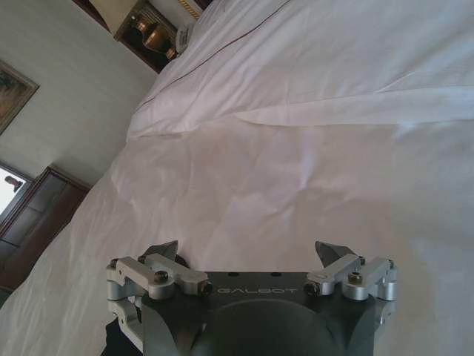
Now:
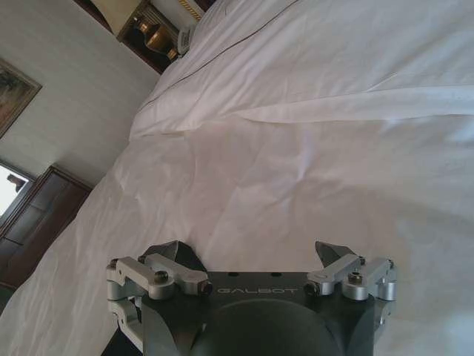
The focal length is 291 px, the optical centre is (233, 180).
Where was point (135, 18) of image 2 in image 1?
[133, 17]
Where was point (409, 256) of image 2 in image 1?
[432, 285]
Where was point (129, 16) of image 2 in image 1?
[126, 15]
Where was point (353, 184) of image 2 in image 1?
[363, 196]
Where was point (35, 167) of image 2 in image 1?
[32, 168]
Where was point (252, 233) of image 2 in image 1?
[251, 247]
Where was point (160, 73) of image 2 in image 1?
[158, 73]
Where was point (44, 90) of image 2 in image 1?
[41, 90]
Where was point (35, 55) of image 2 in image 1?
[33, 54]
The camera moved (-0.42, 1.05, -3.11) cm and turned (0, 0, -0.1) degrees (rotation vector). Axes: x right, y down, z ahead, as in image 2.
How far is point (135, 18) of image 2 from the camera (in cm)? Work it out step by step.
In image 1: (133, 17)
Lens distortion: small
Without the rotation = (133, 17) rotated by (0, 0, 0.1) degrees = (133, 17)
Disparity in x = 133 − 135 = -2 px, too small to triangulate
Depth ≈ 218.6 cm
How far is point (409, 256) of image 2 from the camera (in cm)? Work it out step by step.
In image 1: (432, 285)
Lens distortion: small
Without the rotation = (432, 285) rotated by (0, 0, 0.1) degrees = (432, 285)
Disparity in y = 285 − 256 = 29 px
Pixels from centre = 285 − 180 = 105 px
Depth = (focal length × move down − pixels from centre × move ahead) ÷ disparity = (291 × 1.05 − 105 × (-3.11)) ÷ 29 = (305.55 − (-326.55)) ÷ 29 = 632.1 ÷ 29 = 21.8 cm
